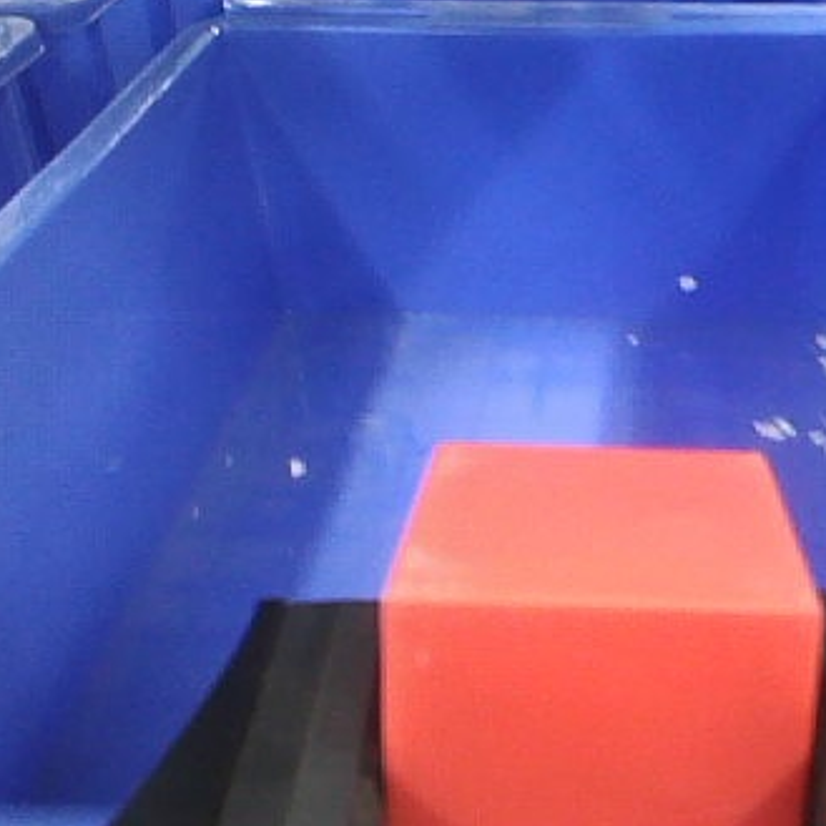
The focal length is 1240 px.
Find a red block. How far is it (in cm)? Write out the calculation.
Location: (601, 613)
Endpoints: (385, 697), (814, 710)
Apparent size = √((814 − 385)² + (710 − 697)²) = 429 px
Physical size ≈ 3.4 cm
Distance from the camera = focal length × physical size ÷ apparent size = 1240 × 3.4 ÷ 429 = 9.8 cm
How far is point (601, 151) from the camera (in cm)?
62.7
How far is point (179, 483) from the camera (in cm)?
55.6
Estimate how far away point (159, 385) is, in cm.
53.5
